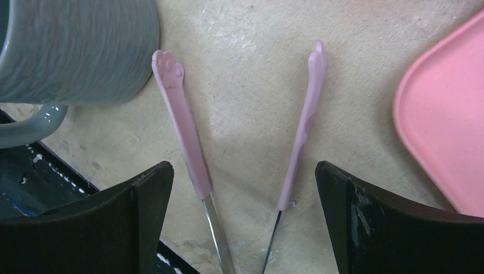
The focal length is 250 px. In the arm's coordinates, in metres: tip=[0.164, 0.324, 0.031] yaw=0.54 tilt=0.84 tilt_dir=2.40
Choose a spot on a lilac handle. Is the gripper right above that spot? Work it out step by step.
Lilac handle: pixel (317, 62)
Where the gripper would land: (252, 161)
Gap right in the image ≈ 0.041 m
Gap up in the image ≈ 0.059 m
Image right, in the arm's axes = (cos(yaw), sin(yaw)) = (cos(0.54), sin(0.54)) = (0.858, 0.514)
Image up, in the arm's axes = (-sin(yaw), cos(yaw)) = (-0.514, 0.858)
Move = gap right * image right + gap up * image up = 0.041 * (0.858, 0.514) + 0.059 * (-0.514, 0.858) = (0.005, 0.072) m
New position = tip + move = (0.164, 0.324) + (0.005, 0.072) = (0.169, 0.396) m
Distance to move = sqrt(0.005^2 + 0.072^2) = 0.072 m
Lined up (within 0.02 m)? 0.072 >= 0.02, so no
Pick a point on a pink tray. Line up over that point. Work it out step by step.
Pink tray: pixel (439, 96)
Where the gripper would land: (252, 161)
Gap right in the image ≈ 0.104 m
Gap up in the image ≈ 0.041 m
Image right, in the arm's axes = (cos(yaw), sin(yaw)) = (cos(0.54), sin(0.54)) = (0.858, 0.514)
Image up, in the arm's axes = (-sin(yaw), cos(yaw)) = (-0.514, 0.858)
Move = gap right * image right + gap up * image up = 0.104 * (0.858, 0.514) + 0.041 * (-0.514, 0.858) = (0.068, 0.089) m
New position = tip + move = (0.164, 0.324) + (0.068, 0.089) = (0.232, 0.413) m
Distance to move = sqrt(0.068^2 + 0.089^2) = 0.112 m
Already lined up (within 0.02 m)? 0.112 >= 0.02, so no
